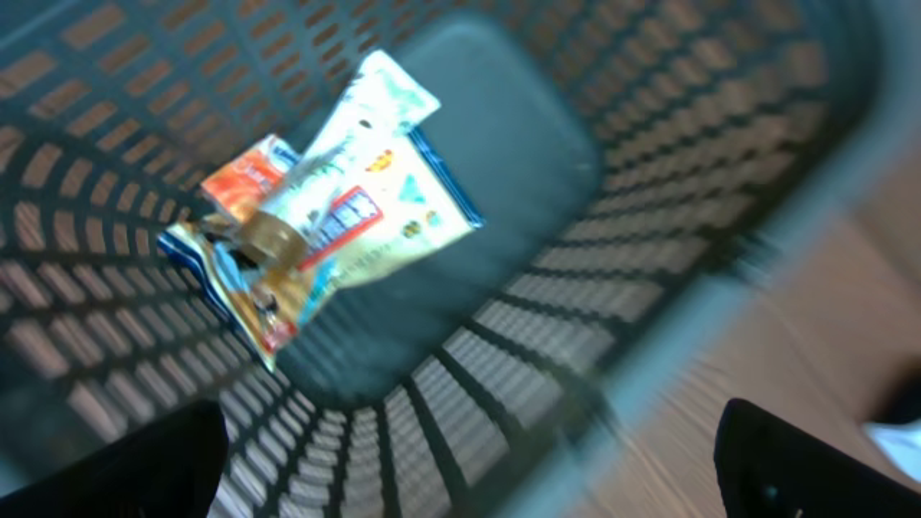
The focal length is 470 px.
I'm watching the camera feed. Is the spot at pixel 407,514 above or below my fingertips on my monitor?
Below

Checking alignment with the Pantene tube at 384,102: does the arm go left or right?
left

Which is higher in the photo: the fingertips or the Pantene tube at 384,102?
The Pantene tube at 384,102

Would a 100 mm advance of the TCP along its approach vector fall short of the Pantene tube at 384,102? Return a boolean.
True

